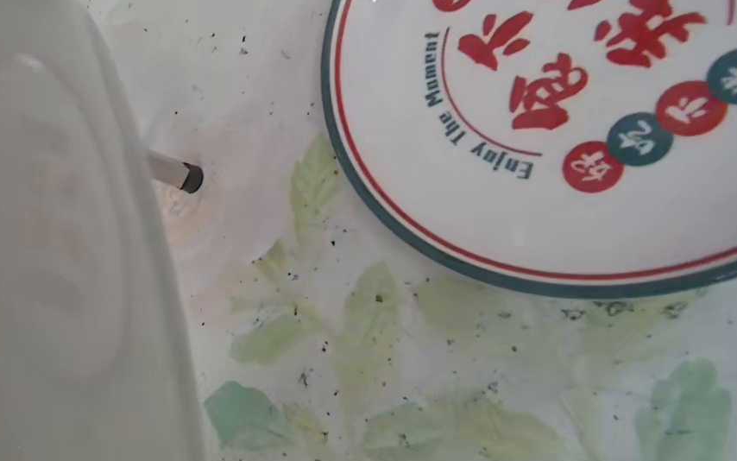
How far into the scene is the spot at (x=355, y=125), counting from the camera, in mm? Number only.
277
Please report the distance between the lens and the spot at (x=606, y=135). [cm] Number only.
25.4
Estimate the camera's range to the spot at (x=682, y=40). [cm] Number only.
25.1
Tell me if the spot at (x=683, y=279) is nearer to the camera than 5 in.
no
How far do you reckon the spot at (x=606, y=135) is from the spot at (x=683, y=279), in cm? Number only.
5.9
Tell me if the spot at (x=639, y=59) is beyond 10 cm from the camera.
yes
